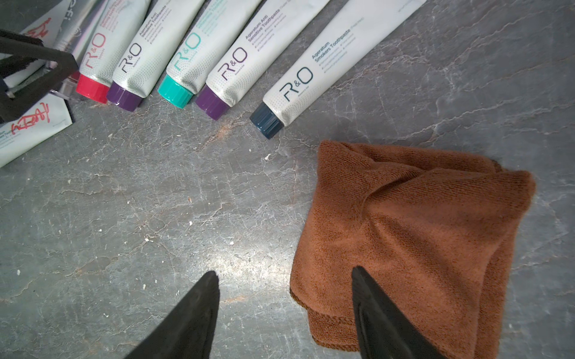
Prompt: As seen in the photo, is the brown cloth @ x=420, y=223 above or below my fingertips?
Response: above

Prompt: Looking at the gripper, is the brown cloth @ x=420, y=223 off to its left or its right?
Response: right

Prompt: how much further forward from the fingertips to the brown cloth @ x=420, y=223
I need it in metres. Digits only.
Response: 0.062

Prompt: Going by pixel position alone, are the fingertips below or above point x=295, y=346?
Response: above

